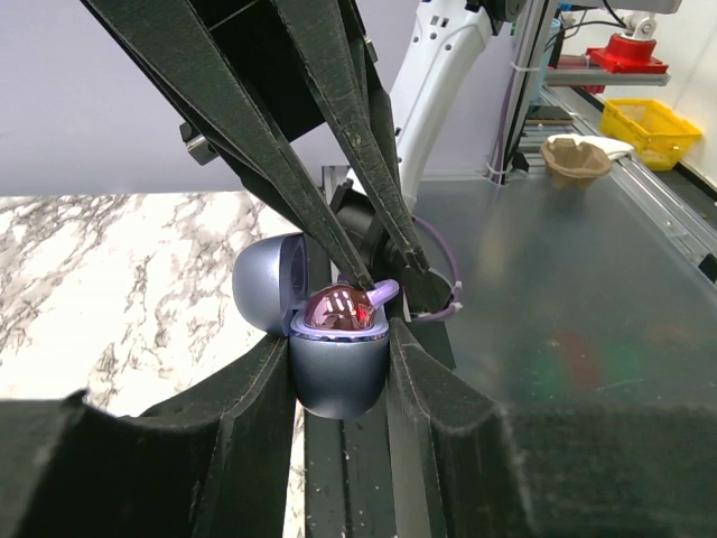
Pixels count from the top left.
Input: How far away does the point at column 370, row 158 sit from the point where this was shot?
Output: 11.3 centimetres
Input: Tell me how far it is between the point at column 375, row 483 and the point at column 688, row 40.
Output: 301.6 centimetres
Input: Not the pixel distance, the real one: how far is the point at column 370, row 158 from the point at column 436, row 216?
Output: 56.4 centimetres
